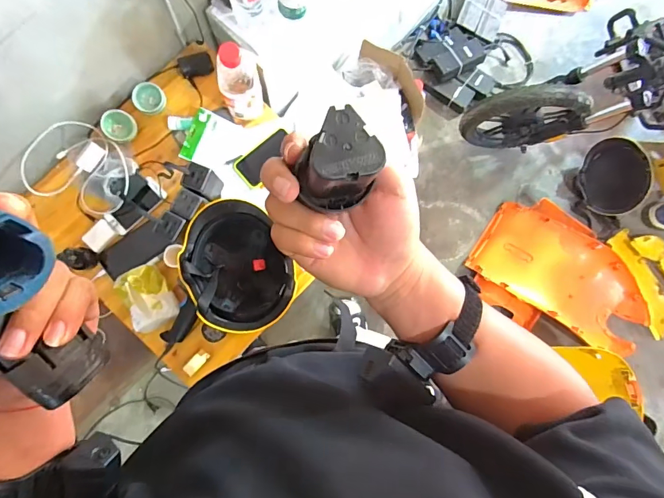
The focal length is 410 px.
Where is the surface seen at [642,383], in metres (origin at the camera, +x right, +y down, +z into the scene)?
(1.110, 0.479, 1.435)

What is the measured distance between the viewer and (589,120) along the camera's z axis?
114.3cm

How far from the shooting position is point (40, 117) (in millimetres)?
791

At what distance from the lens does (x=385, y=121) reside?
3.737 ft

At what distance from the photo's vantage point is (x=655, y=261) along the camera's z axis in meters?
1.453

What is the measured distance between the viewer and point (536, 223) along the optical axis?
1376 millimetres

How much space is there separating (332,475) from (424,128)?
1383mm

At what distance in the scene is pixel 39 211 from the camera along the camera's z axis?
2.926 feet

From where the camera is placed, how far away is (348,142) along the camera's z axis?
20.4 cm

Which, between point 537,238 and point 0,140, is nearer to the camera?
point 0,140

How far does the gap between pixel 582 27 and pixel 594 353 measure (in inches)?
47.69

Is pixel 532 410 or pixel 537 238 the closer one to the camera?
pixel 532 410

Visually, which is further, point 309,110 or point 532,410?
point 309,110

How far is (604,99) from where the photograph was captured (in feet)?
4.580

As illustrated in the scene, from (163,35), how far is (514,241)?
3.951 ft

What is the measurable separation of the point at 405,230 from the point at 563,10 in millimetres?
1786

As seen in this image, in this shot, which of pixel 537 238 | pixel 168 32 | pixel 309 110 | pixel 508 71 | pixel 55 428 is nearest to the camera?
pixel 55 428

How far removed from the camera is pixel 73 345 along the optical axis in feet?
0.829

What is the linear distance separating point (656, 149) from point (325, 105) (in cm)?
130.5

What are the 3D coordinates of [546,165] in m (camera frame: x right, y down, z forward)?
(0.784, -0.306, 1.485)

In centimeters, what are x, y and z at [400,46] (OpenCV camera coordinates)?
(24.6, -72.5, 146.6)

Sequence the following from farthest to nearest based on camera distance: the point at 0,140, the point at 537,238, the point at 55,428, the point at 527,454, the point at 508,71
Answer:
the point at 508,71
the point at 537,238
the point at 0,140
the point at 55,428
the point at 527,454

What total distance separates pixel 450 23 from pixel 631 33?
58.8 cm
